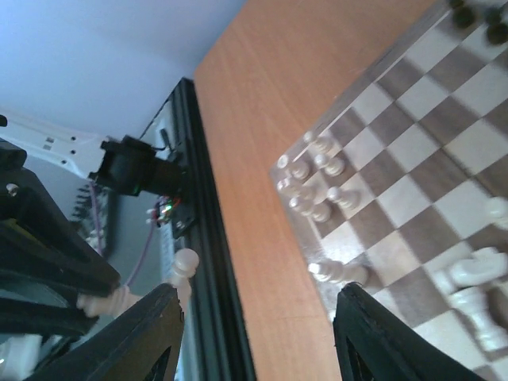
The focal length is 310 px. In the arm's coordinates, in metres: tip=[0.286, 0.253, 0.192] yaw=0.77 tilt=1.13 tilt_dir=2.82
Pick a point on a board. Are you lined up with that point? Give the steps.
Board: at (417, 128)
Going straight down, the gripper lands at: (434, 328)
Gap right in the image ≈ 0.023 m, ignoring height (the point only appears left of the landing spot because of the viewpoint)
Gap up in the image ≈ 0.140 m
Image right, in the arm's axes = (cos(yaw), sin(yaw)) = (cos(0.77), sin(0.77)) = (0.718, 0.696)
Image up, in the arm's axes = (-sin(yaw), cos(yaw)) = (-0.696, 0.718)
Move = gap right × image right + gap up × image up = 0.023 × (0.718, 0.696) + 0.140 × (-0.696, 0.718) = (-0.081, 0.117) m
New position = tip + move = (0.286, 0.253) + (-0.081, 0.117) = (0.205, 0.370) m
Distance to move = √((-0.081)² + 0.117²) = 0.142 m
Lined up (within 0.02 m)? 0.142 ≥ 0.02, so no
